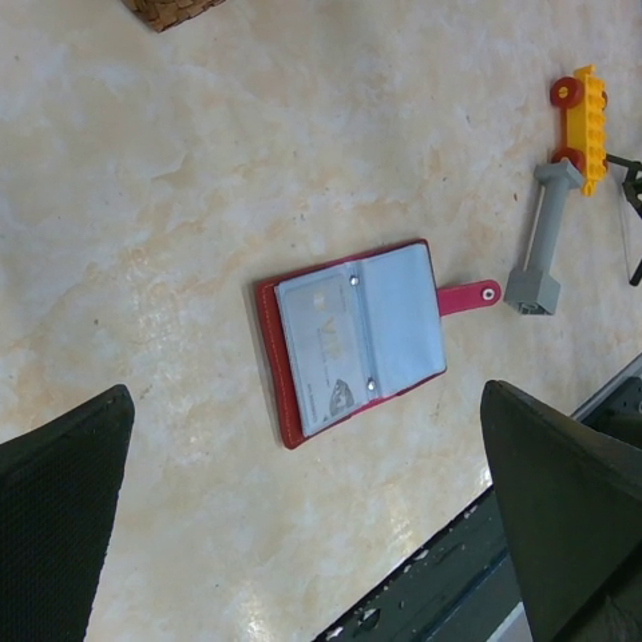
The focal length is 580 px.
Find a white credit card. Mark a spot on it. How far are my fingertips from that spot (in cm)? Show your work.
Where the fingertips would meet: at (310, 396), depth ≈ 14.9 cm
White credit card: at (318, 304), depth ≈ 36.0 cm
Forward = object depth - fingertip depth = 36.0 - 14.9 = 21.1 cm
Right of the fingertips ≈ 0.5 cm
Down from the fingertips ≈ -3.0 cm
Total distance = √(forward² + right² + down²) = √(21.1² + 0.5² + (-3.0)²) = 21.3 cm
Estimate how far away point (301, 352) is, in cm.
35.0
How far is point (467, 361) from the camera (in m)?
0.472
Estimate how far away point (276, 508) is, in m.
0.355
